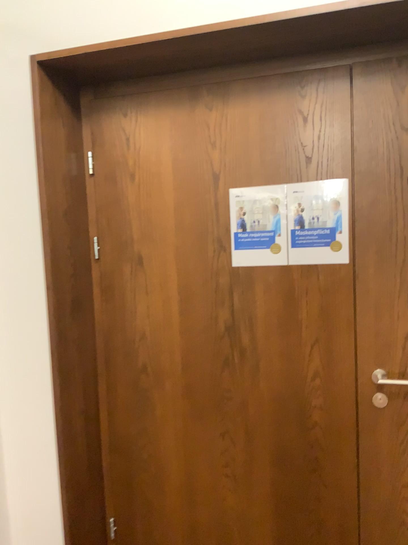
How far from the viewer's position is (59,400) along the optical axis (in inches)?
67.0

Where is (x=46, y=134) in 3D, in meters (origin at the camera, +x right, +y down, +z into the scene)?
(-0.58, -0.49, 1.67)

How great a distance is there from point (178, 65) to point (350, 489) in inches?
67.6

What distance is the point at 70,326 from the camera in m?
1.77

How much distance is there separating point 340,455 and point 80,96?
1.72 meters

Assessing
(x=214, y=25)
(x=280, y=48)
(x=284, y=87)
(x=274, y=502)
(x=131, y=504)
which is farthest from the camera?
(x=131, y=504)

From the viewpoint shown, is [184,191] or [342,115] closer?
[342,115]

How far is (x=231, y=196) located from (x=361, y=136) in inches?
19.7

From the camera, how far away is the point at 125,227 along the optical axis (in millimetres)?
1866

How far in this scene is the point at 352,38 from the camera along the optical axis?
149 cm

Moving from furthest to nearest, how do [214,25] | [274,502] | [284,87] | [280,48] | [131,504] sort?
1. [131,504]
2. [274,502]
3. [284,87]
4. [280,48]
5. [214,25]

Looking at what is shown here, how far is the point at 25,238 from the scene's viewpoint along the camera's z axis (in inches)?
66.0

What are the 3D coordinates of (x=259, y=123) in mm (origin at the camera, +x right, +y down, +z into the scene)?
(207, -527, 1664)

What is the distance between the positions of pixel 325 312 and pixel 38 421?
1.16m

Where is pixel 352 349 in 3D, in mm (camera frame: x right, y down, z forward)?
(545, 300, 1641)

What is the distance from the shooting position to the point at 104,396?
6.45 feet

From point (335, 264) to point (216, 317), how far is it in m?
0.49

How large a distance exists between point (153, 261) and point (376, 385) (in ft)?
3.14

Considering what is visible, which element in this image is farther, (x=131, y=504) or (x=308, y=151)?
(x=131, y=504)

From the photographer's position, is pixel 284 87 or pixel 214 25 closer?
pixel 214 25

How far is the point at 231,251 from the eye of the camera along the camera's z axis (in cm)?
174

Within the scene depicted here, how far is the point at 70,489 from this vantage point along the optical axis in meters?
1.76

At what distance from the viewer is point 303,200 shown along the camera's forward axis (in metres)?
1.65
